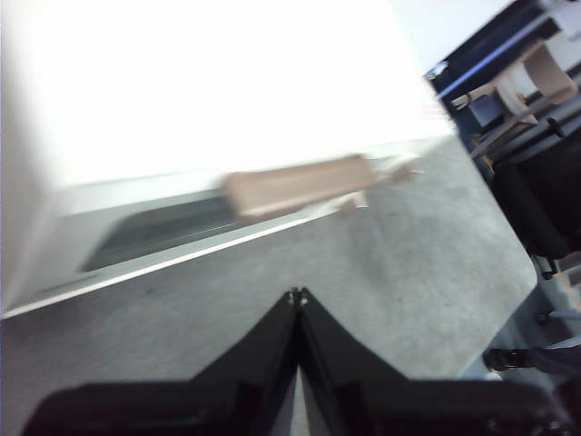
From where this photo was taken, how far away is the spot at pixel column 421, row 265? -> 63.8 cm
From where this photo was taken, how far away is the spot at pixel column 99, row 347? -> 31.7 cm
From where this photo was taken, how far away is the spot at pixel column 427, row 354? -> 54.9 cm
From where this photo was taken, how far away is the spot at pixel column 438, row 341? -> 57.7 cm
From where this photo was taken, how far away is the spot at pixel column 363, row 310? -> 51.1 cm
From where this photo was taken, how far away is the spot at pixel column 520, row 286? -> 82.4 cm
